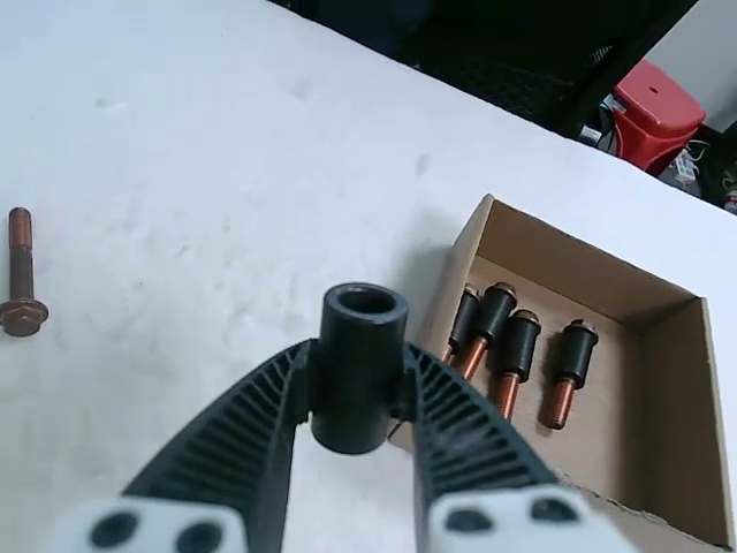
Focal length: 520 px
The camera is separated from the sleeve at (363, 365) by 0.121 m.
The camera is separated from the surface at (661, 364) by 0.316 m.
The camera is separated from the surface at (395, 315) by 0.121 m.
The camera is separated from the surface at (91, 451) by 0.222 m.
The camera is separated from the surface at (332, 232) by 0.328 m.
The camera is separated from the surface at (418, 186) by 0.374 m.
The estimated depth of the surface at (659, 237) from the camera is 0.418 m.
